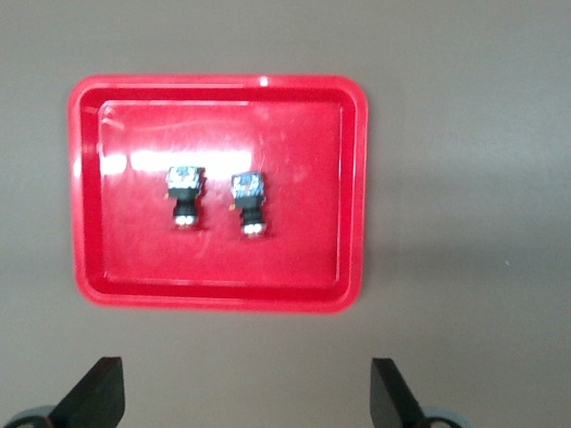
Measured from the camera, the red tray is 49 cm away.
The breadth of the red tray is about 33 cm.
